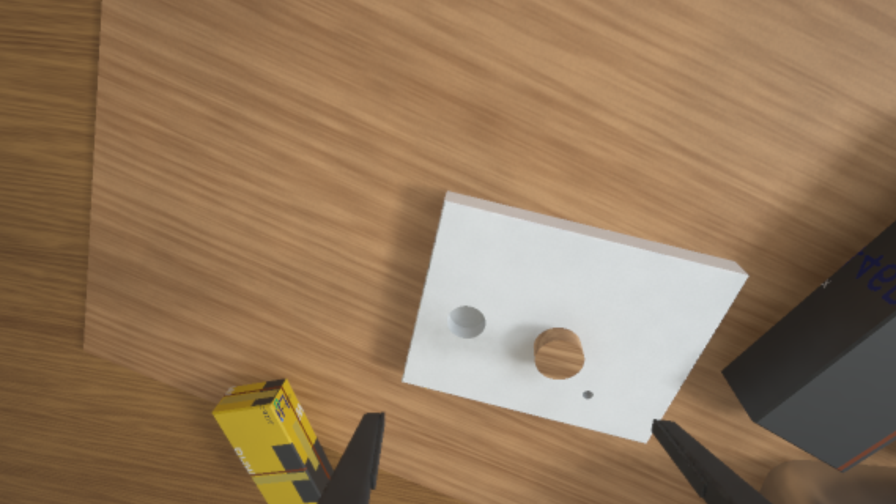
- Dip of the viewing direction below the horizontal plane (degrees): 65
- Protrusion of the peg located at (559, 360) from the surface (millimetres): 8
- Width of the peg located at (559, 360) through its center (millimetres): 17
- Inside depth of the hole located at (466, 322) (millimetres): 8
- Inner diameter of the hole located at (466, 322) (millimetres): 14
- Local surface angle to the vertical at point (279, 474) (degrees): 90
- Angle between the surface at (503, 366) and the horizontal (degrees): 0
